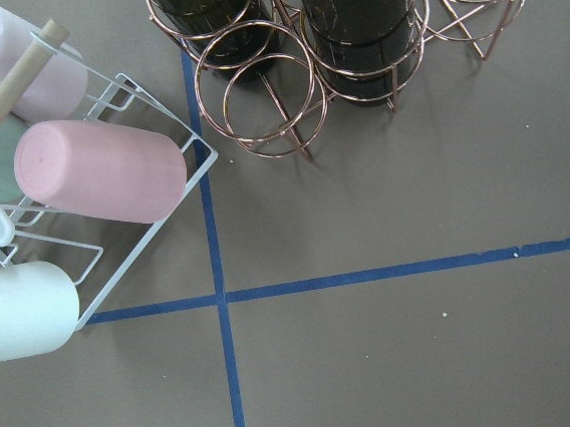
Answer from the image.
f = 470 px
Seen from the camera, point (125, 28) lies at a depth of 47.8 cm.
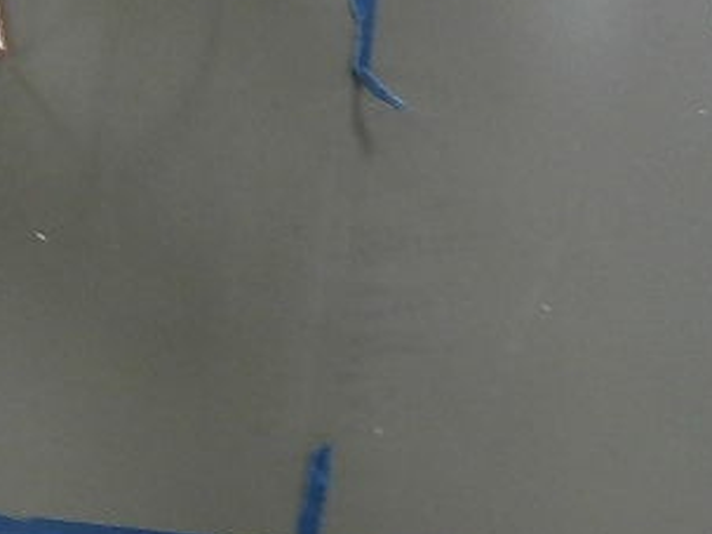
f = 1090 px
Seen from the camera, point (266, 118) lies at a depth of 40.7 cm.
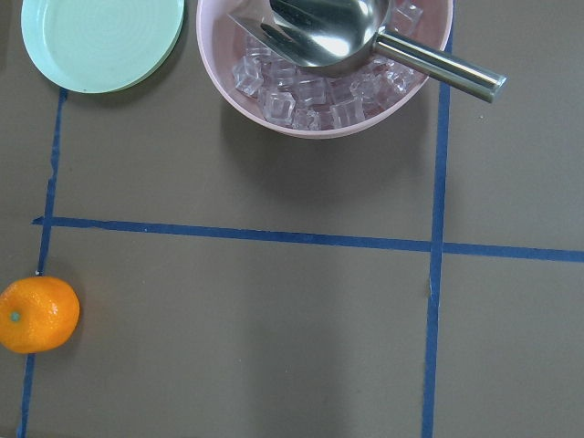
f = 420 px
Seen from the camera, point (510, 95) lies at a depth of 39.6 cm.
